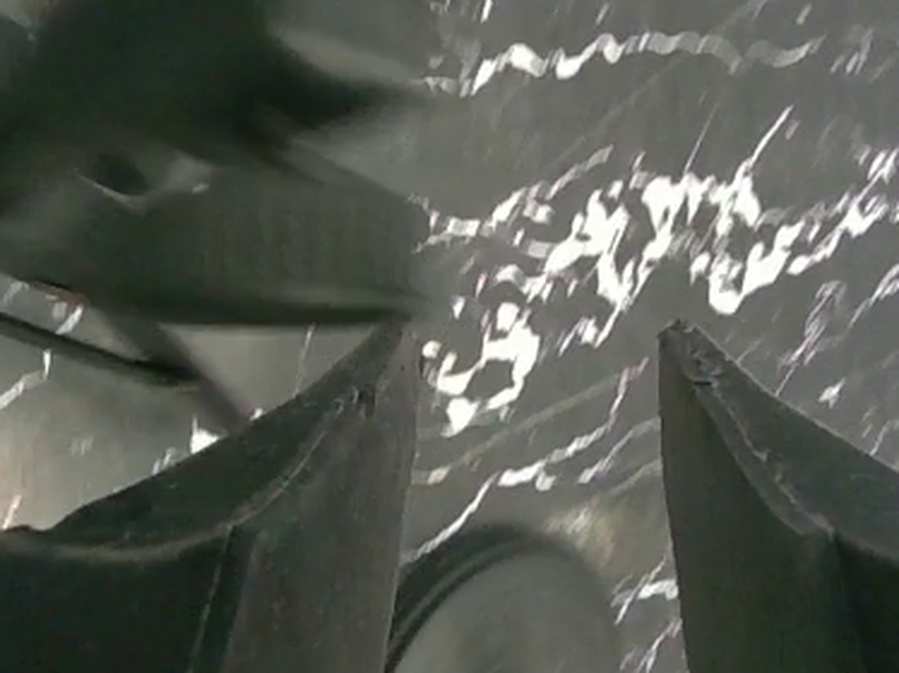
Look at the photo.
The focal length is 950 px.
Query: What's the remaining forward stroke to the round-based stand @ x=505, y=657? Roughly is fine. Spell it out.
Result: One centimetre.
